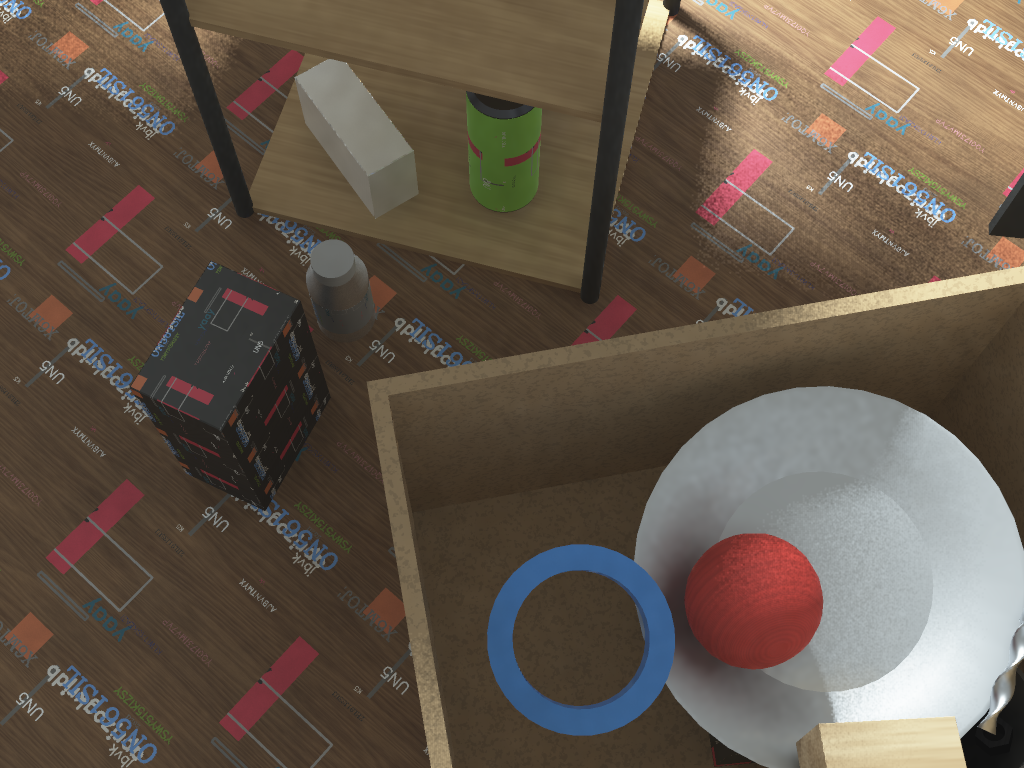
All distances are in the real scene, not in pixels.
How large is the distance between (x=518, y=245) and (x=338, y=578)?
28.6cm

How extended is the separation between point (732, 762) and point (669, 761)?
0.042 m

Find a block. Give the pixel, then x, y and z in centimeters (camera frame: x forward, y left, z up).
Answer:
[358, 136], at (97.8, 11.3, 18.1)

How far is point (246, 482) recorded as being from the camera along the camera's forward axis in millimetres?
884

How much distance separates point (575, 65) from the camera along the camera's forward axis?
2.643 feet

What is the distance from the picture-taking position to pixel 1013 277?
0.768 metres

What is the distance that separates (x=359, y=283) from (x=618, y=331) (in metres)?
0.199

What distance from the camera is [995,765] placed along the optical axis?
0.802 meters

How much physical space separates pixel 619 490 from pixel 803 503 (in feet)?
0.582

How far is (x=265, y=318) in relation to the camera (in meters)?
0.820

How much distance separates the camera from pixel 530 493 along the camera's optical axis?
94.3cm

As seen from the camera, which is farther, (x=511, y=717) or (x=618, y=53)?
(x=511, y=717)

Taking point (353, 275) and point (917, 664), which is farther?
point (353, 275)

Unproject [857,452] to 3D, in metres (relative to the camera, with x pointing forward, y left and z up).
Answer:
(0.796, -0.206, -0.041)

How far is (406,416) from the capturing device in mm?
770

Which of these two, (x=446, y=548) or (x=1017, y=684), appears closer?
(x=1017, y=684)

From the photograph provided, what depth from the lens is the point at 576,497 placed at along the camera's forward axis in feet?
3.090

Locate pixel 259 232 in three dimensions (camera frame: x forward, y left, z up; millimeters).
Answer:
(1026, 194, 116)
